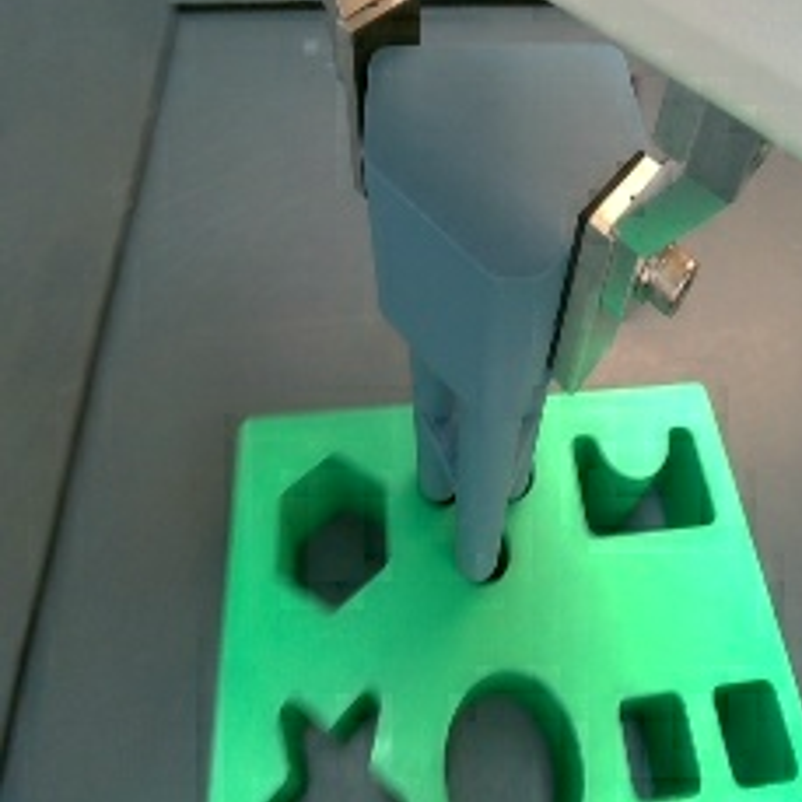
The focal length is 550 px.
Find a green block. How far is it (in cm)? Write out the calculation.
Location: (632, 642)
Edge pixels: (229, 595), (765, 595)
Apparent span = 765 − 229 = 536 px
Real span ≈ 22.5 cm
Distance from the camera = focal length × real span ÷ apparent span = 550 × 22.5 ÷ 536 = 23.1 cm
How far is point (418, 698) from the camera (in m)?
0.21
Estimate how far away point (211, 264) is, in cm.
35.8
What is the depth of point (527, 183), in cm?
12.5
